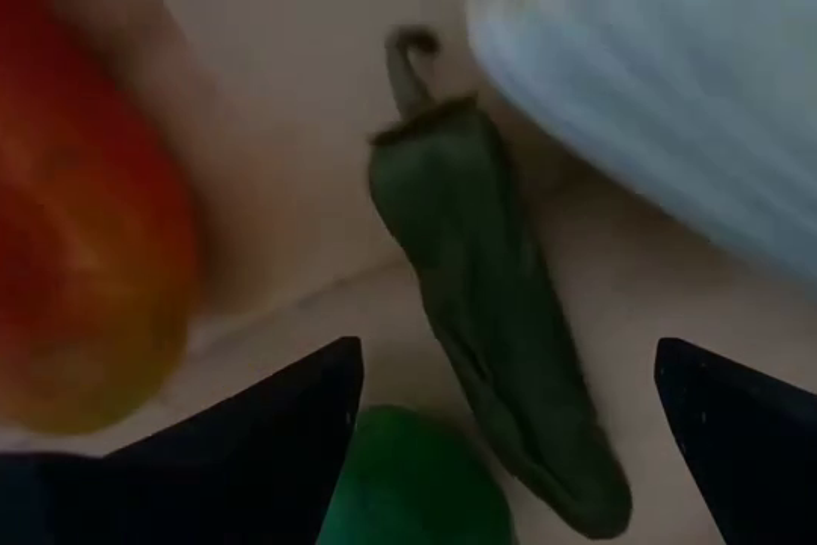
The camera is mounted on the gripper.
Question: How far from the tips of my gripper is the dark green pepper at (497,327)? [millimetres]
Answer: 10

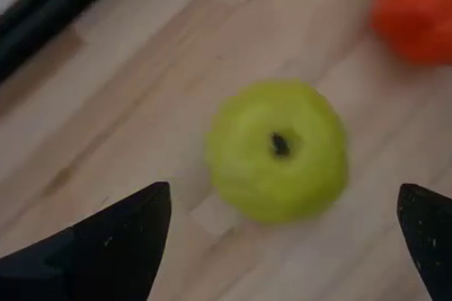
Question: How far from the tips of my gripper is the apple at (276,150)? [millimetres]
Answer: 52

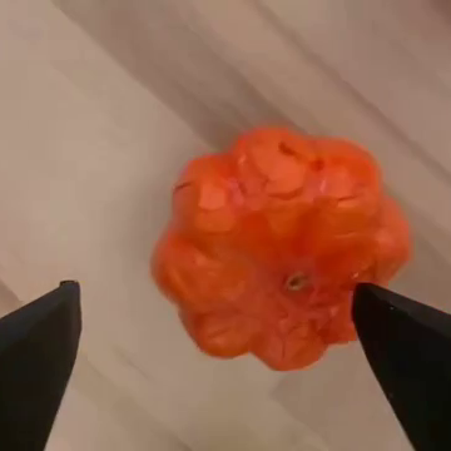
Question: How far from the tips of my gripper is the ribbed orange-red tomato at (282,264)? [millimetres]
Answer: 19

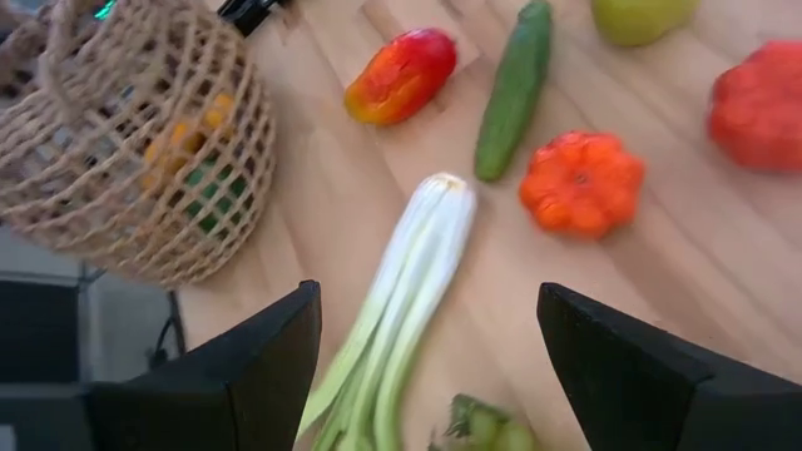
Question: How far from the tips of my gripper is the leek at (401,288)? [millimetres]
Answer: 221

